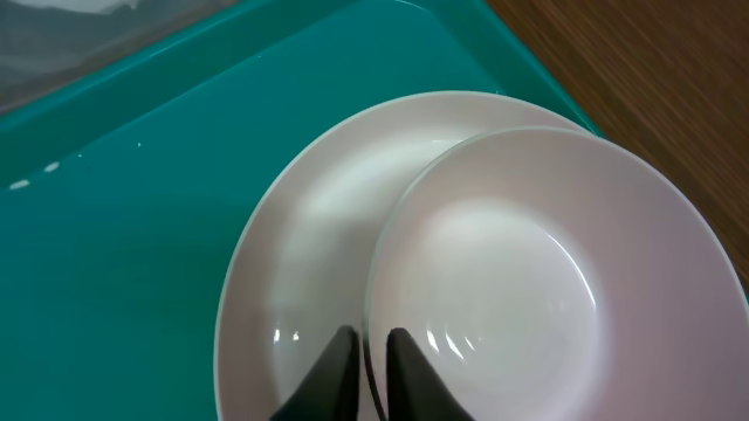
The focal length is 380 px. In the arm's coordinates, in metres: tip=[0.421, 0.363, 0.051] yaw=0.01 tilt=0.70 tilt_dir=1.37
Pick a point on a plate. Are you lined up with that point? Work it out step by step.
Plate: at (555, 281)
Where the gripper would land, going straight down: (346, 333)
Gap right in the image ≈ 0.073 m
Gap up in the image ≈ 0.019 m
Image right, in the arm's axes = (cos(yaw), sin(yaw)) = (cos(0.01), sin(0.01)) = (1.000, 0.010)
Image up, in the arm's axes = (-sin(yaw), cos(yaw)) = (-0.010, 1.000)
Move = gap right × image right + gap up × image up = 0.073 × (1.000, 0.010) + 0.019 × (-0.010, 1.000) = (0.073, 0.020) m
Goal = tip + move = (0.421, 0.363) + (0.073, 0.020) = (0.494, 0.383) m
Length of the move = √(0.073² + 0.020²) = 0.076 m
Lined up (within 0.02 m)? 0.076 ≥ 0.02, so no
